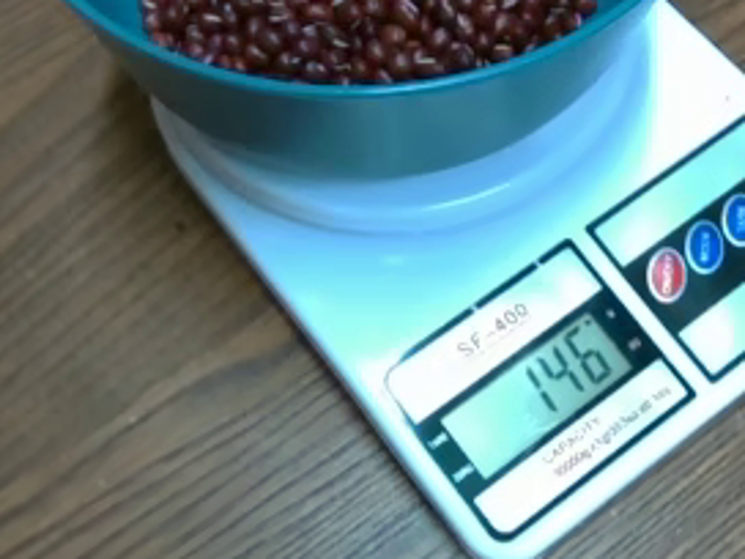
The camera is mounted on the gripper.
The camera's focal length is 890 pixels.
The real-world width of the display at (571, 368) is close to 2.0 cm.
